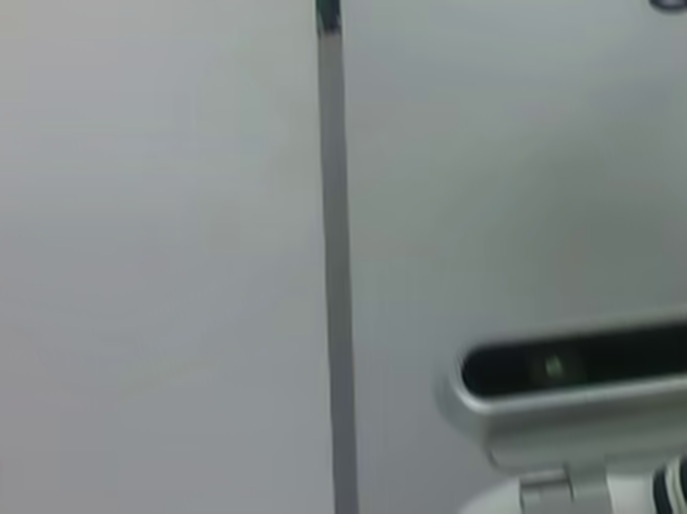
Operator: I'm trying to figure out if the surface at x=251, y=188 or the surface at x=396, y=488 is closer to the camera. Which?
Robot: surface at x=251, y=188
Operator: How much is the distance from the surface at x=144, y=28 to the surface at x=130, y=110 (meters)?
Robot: 0.050
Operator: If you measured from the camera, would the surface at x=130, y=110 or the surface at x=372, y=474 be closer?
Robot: surface at x=130, y=110
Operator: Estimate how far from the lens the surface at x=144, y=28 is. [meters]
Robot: 0.867
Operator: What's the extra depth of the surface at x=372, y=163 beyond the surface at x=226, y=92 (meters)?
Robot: 0.627
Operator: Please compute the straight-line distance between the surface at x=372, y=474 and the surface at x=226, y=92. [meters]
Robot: 0.678
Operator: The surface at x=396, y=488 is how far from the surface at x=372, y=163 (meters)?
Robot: 0.327
